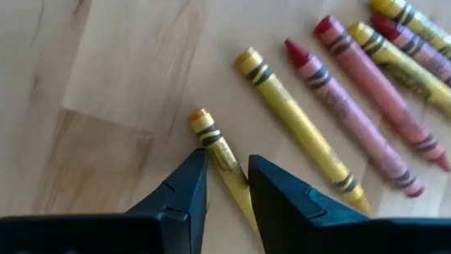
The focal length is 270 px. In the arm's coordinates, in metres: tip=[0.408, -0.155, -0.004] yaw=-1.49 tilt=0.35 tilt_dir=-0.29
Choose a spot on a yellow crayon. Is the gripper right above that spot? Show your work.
Yellow crayon: pixel (219, 152)
Going straight down, the gripper lands at: (231, 162)
Gap right in the picture ~ -0.006 m
Gap up in the picture ~ 0.004 m
Picture right, in the arm's axes = (cos(yaw), sin(yaw)) = (cos(-1.49), sin(-1.49)) = (0.081, -0.997)
Picture up, in the arm's axes = (-sin(yaw), cos(yaw)) = (0.997, 0.081)
Move = gap right * picture right + gap up * picture up = -0.006 * (0.081, -0.997) + 0.004 * (0.997, 0.081) = (0.004, 0.006) m
New position = tip + move = (0.408, -0.155) + (0.004, 0.006) = (0.412, -0.149) m
Distance to move = sqrt(0.004**2 + 0.006**2) = 0.007 m
Lined up (within 0.02 m)? 0.007 < 0.02, so yes
